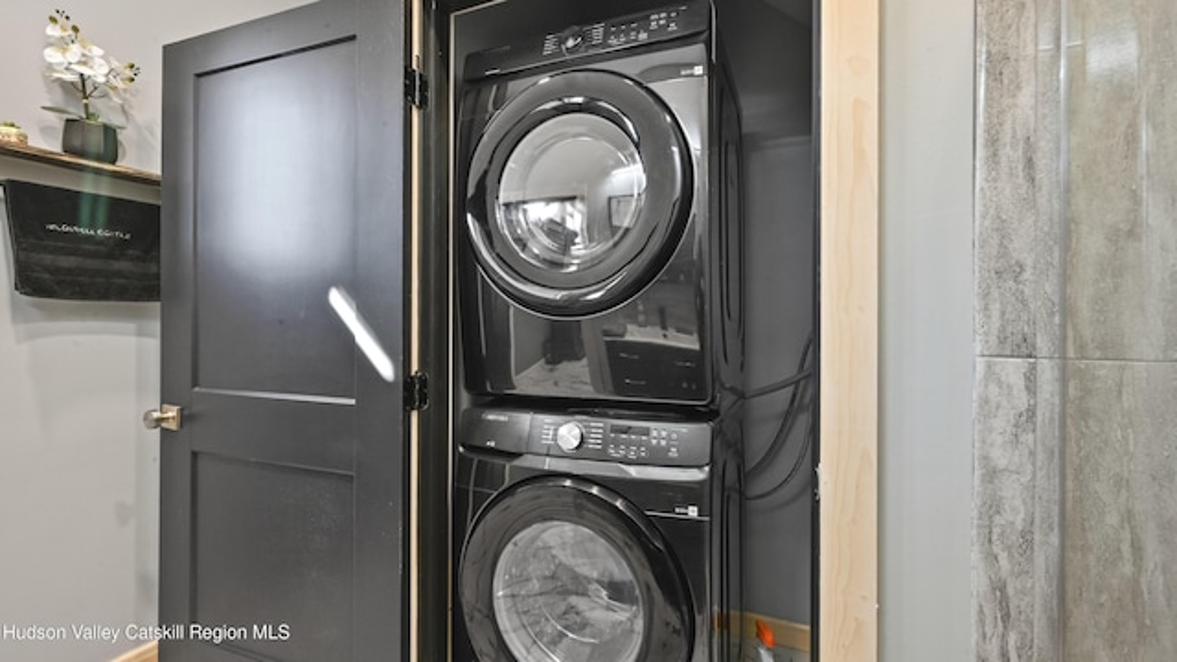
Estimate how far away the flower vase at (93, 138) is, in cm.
178.1
